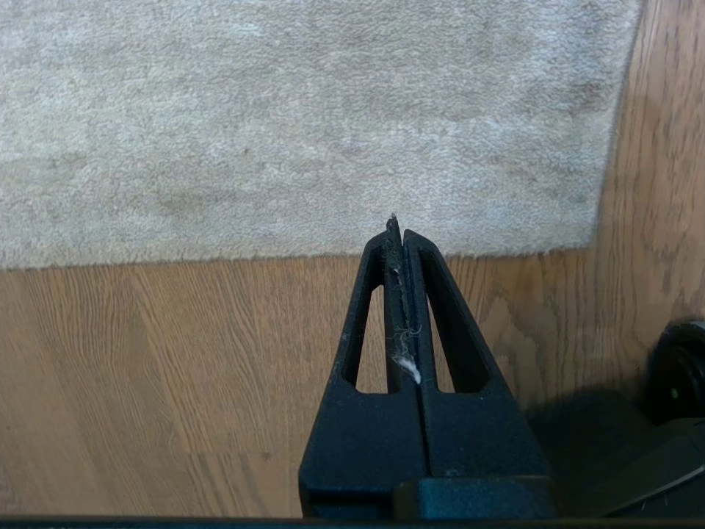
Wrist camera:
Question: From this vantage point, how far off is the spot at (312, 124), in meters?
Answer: The depth is 0.440 meters.

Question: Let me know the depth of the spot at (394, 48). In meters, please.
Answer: Its depth is about 0.409 meters.

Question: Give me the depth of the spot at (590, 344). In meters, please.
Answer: Around 0.538 meters.

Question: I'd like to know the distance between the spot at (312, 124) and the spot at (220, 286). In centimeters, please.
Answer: Approximately 20.5 centimeters.

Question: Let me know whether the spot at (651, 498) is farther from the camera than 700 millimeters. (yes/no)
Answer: no

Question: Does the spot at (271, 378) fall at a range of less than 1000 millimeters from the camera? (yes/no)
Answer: yes

